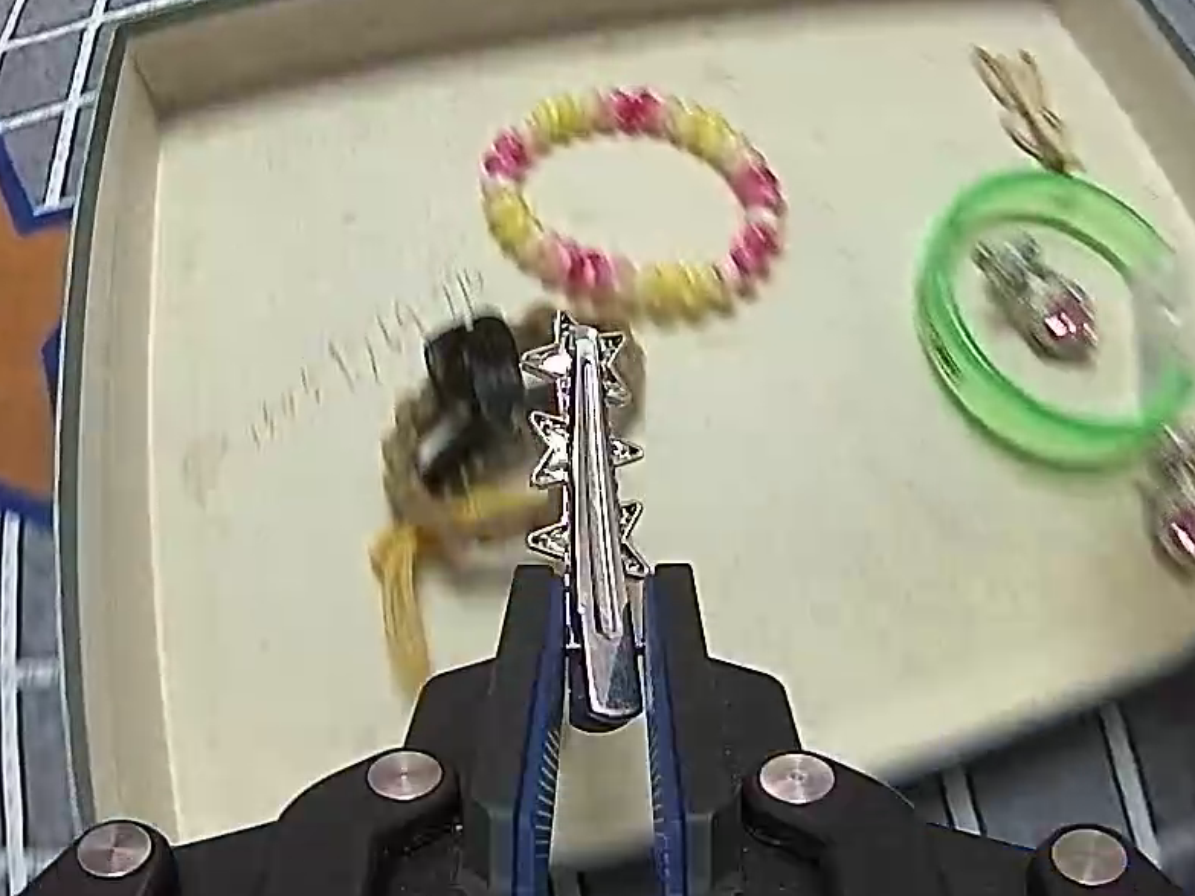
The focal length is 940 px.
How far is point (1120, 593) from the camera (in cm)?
18.0
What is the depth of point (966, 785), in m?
0.163
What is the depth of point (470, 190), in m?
0.227
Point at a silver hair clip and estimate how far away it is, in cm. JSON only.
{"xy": [1041, 304], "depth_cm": 20.4}
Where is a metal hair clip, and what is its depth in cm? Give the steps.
Location: (592, 551)
Opposite edges: (572, 318), (598, 730)
Apparent size = √((598 - 572)² + (730 - 318)²) = 413 px
Real size ≈ 6.2 cm
Distance from the camera = focal length · real size / apparent size = 940 · 6.2 / 413 = 14.1 cm
